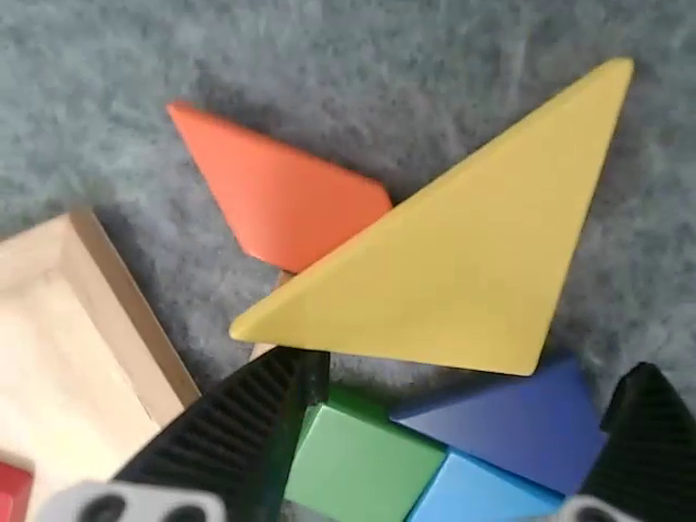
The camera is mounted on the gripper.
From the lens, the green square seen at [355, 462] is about 13.7 cm away.
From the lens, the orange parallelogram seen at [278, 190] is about 11.1 cm away.
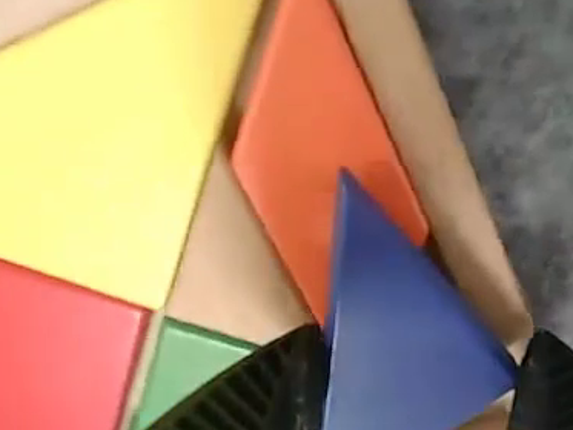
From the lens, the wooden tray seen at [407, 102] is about 11.7 cm away.
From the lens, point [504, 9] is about 11.2 cm away.
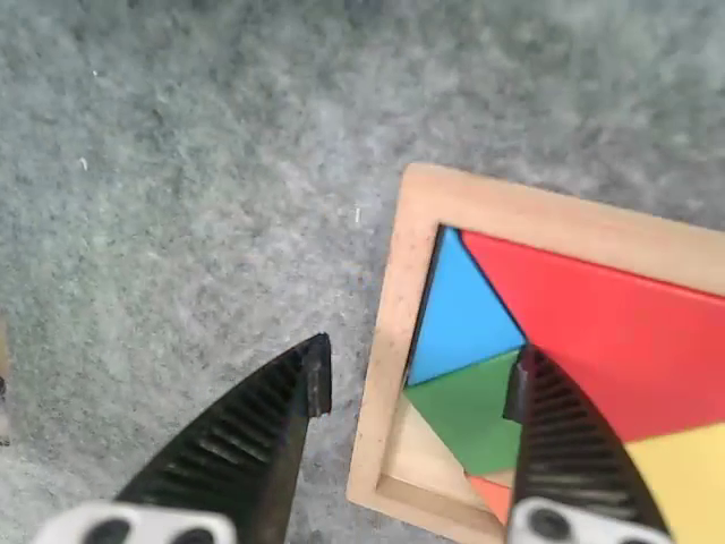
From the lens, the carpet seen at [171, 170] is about 14.9 cm away.
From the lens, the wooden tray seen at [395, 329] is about 15.0 cm away.
